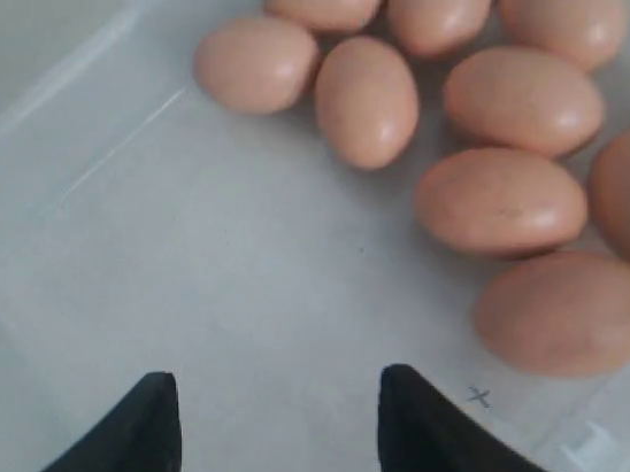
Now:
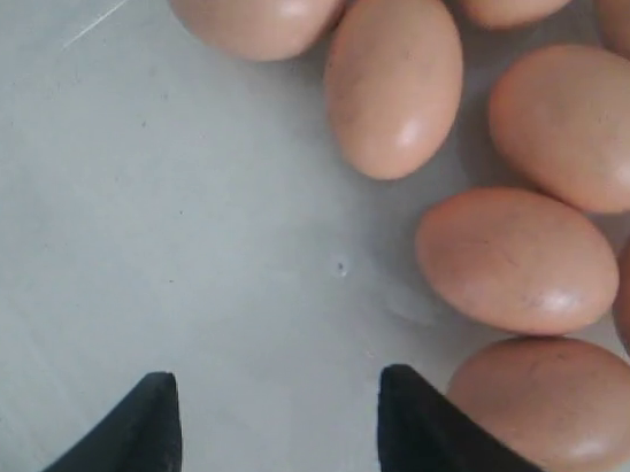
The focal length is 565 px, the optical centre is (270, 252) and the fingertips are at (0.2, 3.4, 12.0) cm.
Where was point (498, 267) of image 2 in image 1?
[480, 197]
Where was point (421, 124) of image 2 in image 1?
[390, 116]
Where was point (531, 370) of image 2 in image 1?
[535, 277]
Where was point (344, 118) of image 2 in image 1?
[331, 122]
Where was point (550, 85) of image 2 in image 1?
[480, 72]
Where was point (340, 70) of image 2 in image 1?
[322, 93]
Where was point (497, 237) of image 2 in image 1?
[473, 177]
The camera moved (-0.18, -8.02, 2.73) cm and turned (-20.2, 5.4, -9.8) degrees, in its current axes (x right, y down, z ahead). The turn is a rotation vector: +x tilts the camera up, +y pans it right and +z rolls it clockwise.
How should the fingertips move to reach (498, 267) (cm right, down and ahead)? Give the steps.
In image 1: (480, 197)
Lens distortion: small
Corrected for the turn = (480, 197) rotated by (20.2, -5.4, 9.8) degrees = (461, 22)
Shift in y = 22 − 267 = -245 px
Pixels from centre = 22 − 252 = -230 px
Depth = (focal length × move down − pixels from centre × move ahead) / shift = (565 × (-8.02) − (-230) × 2.73) / (-245) = (-4531.3 − (-627.9)) / (-245) = -3903.4 / (-245) = 15.9 cm
Right of the camera = (x − centre x) × depth / focal length = (498 − 270) × 15.9 / 565 = 6.4 cm
Down from the camera = (y − centre y) × depth / focal length = (267 − 252) × 15.9 / 565 = 0.4 cm
From the fingertips = (right, down, depth) − fingertips = (6.4, 0.4, 15.9) − (0.2, 3.4, 12.0) = (6.2, -3.0, 3.9) cm
Would closing now pinch that exact spot? no
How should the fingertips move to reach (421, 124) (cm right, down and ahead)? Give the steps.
In image 1: (390, 116)
Lens distortion: small
Corrected for the turn = (390, 116) rotated by (20.2, -5.4, 9.8) degrees = (392, -96)
Shift in y = -96 − 124 = -220 px
Pixels from centre = -96 − 252 = -348 px
Depth = (focal length × move down − pixels from centre × move ahead) / shift = (565 × (-8.02) − (-348) × 2.73) / (-220) = (-4531.3 − (-950.04)) / (-220) = -3581.26 / (-220) = 16.3 cm
Right of the camera = (x − centre x) × depth / focal length = (421 − 270) × 16.3 / 565 = 4.4 cm
Down from the camera = (y − centre y) × depth / focal length = (124 − 252) × 16.3 / 565 = -3.7 cm
From the fingertips = (right, down, depth) − fingertips = (4.4, -3.7, 16.3) − (0.2, 3.4, 12.0) = (4.2, -7.1, 4.3) cm
Would closing now pinch that exact spot? no
